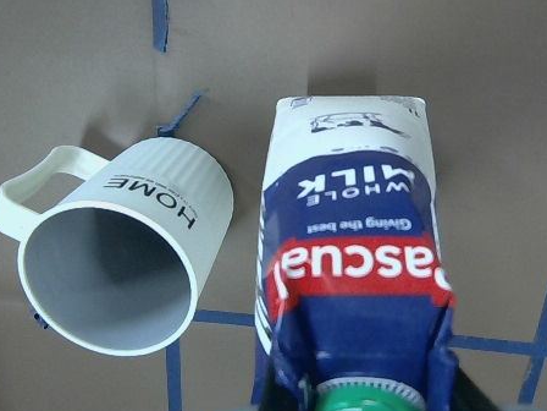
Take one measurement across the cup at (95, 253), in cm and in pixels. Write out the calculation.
Physical span: about 10.5 cm
Edge pixels: (64, 335), (138, 143)
Span in the image = sqrt((138 - 64)^2 + (335 - 143)^2) = 206 px
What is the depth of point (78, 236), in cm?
29.6
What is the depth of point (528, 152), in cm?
31.9
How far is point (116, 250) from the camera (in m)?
0.324
